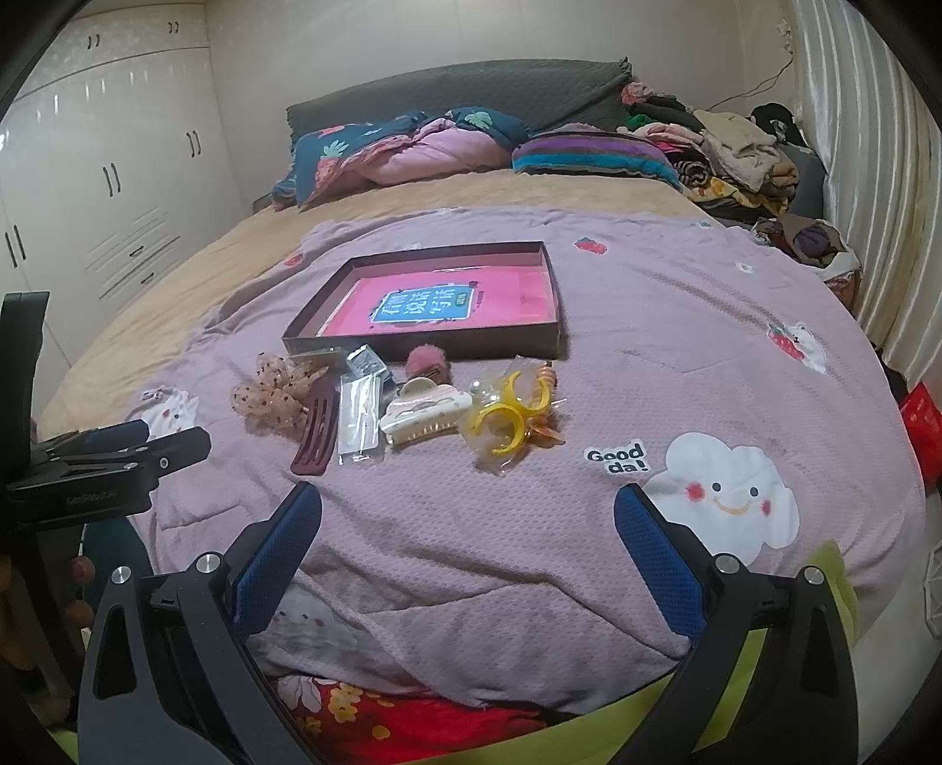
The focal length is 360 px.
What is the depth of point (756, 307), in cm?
36.2
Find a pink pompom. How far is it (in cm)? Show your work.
Position in the image: (427, 359)
Endpoints: (407, 359), (448, 366)
Apparent span = √((448 - 407)² + (366 - 359)²) = 42 px
True span ≈ 3.8 cm
Distance from the camera = focal length × true span / apparent span = 360 × 3.8 / 42 = 32.6 cm
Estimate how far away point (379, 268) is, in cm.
53.6
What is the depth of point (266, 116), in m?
1.795
